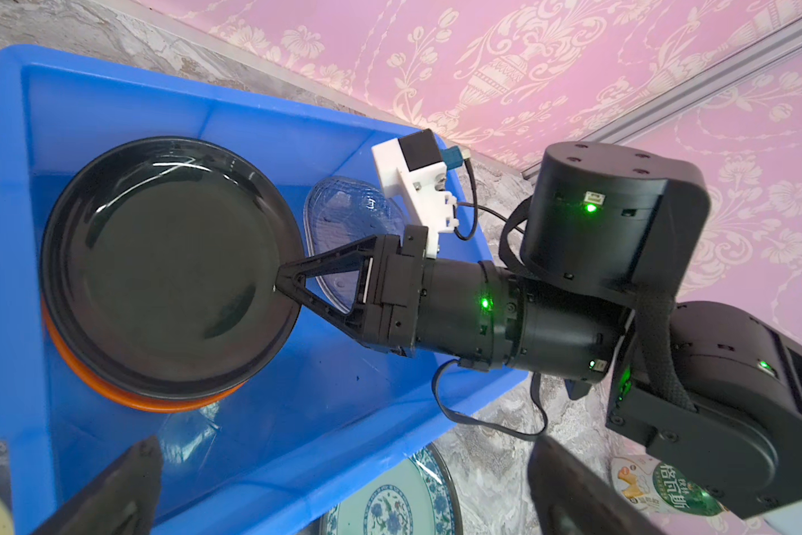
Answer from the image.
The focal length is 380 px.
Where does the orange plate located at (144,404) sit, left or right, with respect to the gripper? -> Left
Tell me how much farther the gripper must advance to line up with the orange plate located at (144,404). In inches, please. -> 3.7 in
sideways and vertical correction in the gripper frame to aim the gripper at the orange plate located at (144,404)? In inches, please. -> 4.4 in left; 3.4 in down
